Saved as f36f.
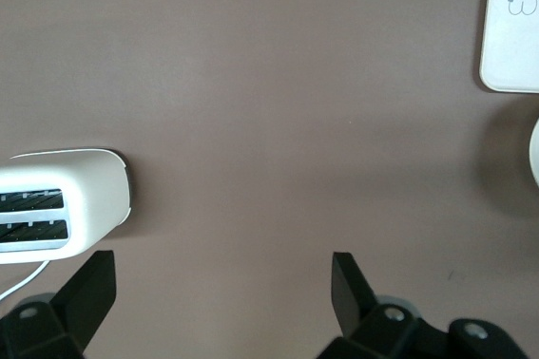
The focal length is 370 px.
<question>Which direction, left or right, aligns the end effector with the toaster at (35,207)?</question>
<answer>left</answer>
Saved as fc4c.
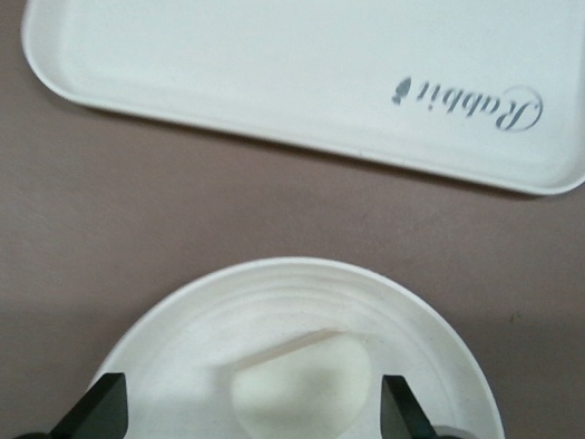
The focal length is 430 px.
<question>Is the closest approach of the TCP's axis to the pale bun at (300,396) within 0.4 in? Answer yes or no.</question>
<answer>No</answer>
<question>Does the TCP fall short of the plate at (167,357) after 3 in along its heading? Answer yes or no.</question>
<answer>No</answer>
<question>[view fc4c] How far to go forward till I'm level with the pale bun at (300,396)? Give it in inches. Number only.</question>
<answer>0.9</answer>
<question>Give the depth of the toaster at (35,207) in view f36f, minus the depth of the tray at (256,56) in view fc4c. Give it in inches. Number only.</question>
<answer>10.1</answer>
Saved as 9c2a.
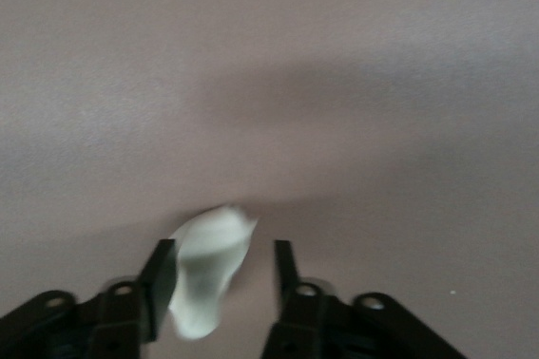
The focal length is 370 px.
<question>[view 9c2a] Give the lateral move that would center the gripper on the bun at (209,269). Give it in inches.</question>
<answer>0.3 to the left</answer>
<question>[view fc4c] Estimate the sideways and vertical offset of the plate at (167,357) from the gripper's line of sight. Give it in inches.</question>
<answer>1.7 to the left; 0.1 up</answer>
